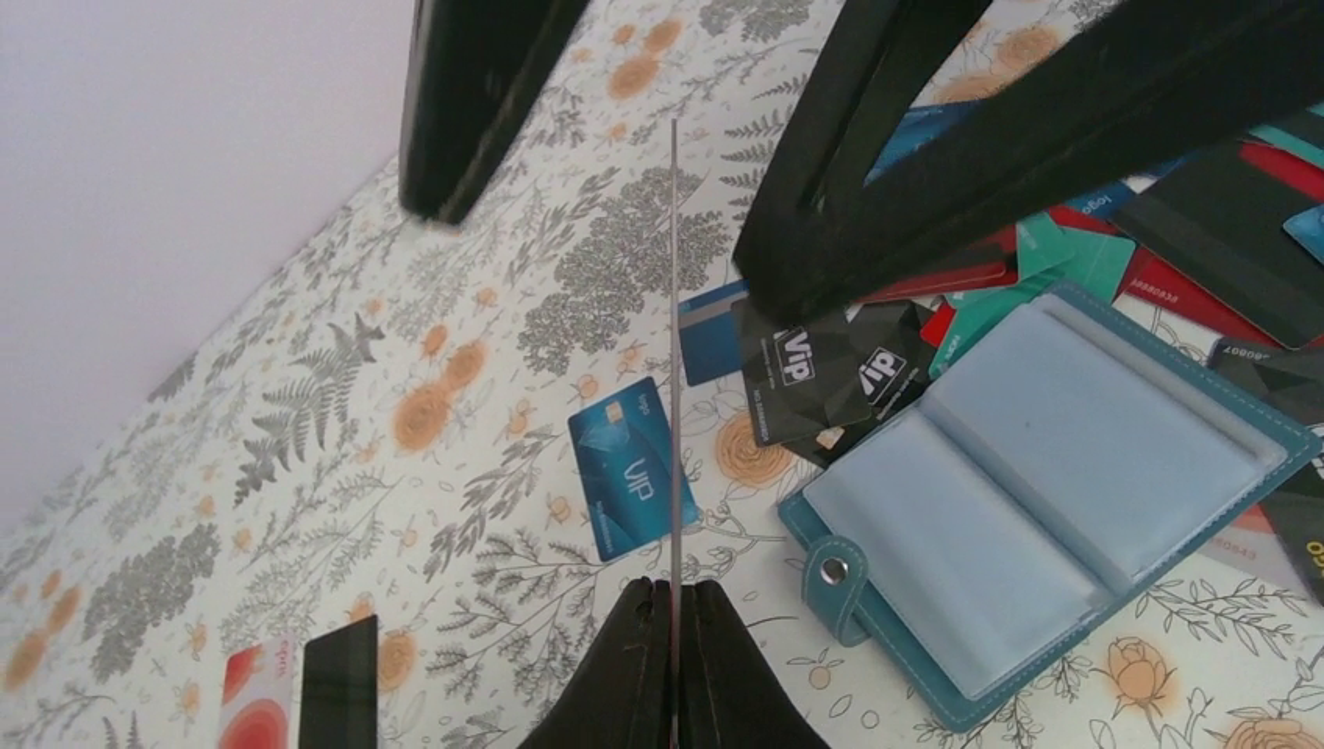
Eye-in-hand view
nearer the camera, the card holder at pixel (1078, 456) or the blue VIP card at pixel (619, 428)	card holder
distance between the card holder at pixel (1078, 456) and the blue VIP card at pixel (619, 428) (cm)	20.6
